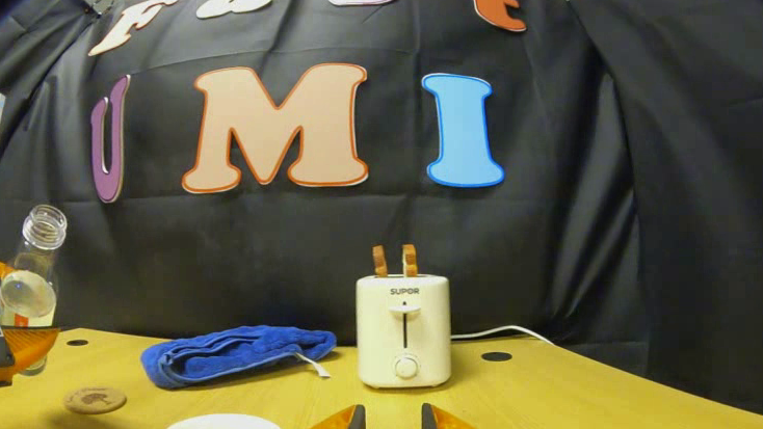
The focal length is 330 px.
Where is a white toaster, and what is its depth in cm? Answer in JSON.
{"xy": [402, 304], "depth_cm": 44.3}
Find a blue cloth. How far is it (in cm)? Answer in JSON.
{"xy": [181, 362], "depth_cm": 39.6}
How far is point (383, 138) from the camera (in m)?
0.665
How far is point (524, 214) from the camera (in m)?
0.681
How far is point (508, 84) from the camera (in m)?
0.698
